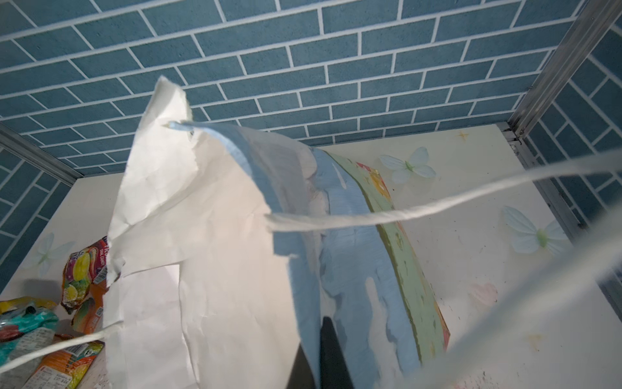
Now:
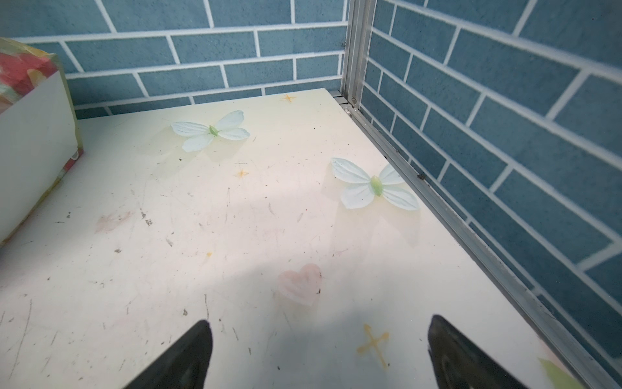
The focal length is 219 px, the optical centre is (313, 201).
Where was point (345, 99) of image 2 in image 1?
[513, 133]
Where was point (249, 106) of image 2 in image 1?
[429, 142]
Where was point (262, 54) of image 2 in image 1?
[450, 101]
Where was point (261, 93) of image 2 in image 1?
[436, 127]
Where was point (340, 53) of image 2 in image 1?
[522, 94]
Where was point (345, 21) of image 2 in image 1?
[539, 71]
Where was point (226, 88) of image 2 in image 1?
[411, 123]
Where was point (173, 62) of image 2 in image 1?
[384, 111]
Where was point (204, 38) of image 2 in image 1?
[411, 96]
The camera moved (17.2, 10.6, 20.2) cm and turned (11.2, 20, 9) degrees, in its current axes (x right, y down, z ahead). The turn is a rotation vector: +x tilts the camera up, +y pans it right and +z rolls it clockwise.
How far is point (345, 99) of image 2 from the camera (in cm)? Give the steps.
Match in image 1: (513, 133)
Lens distortion: small, but non-square pixels can throw off triangulation
Depth by eye ≈ 46.4 cm
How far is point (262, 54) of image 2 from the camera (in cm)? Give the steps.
Match in image 1: (450, 101)
Lens distortion: small, but non-square pixels can throw off triangulation
Depth by eye ≈ 37.7 cm
